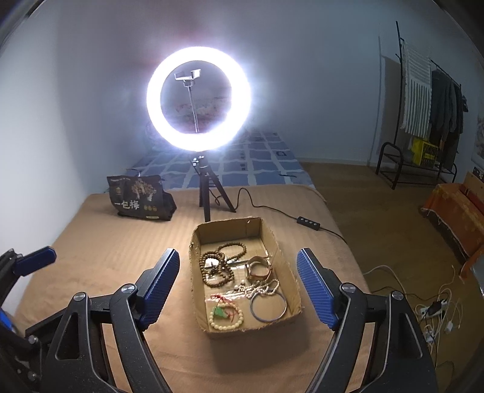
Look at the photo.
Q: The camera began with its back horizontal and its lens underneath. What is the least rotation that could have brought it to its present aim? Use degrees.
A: Approximately 58 deg
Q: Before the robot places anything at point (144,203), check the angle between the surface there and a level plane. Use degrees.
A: Approximately 74 deg
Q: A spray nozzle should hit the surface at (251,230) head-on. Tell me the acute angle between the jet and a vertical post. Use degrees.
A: Approximately 83 deg
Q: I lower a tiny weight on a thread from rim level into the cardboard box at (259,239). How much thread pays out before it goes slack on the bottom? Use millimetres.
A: Approximately 56 mm
